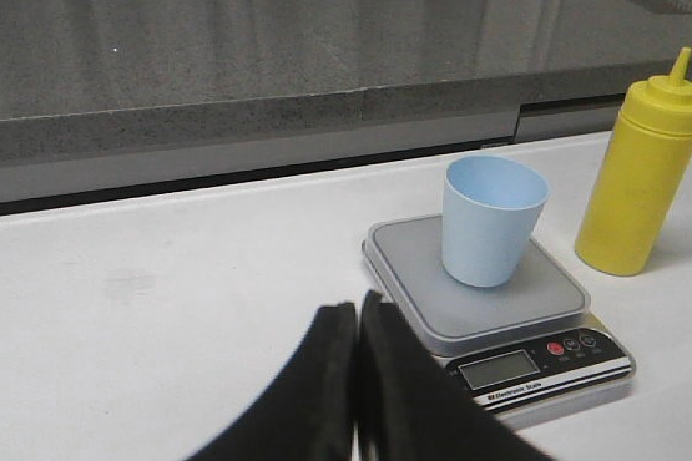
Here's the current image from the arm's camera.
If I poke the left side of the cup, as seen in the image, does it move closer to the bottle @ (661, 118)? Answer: yes
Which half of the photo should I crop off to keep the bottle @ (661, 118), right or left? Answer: left
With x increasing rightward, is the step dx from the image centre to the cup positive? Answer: yes
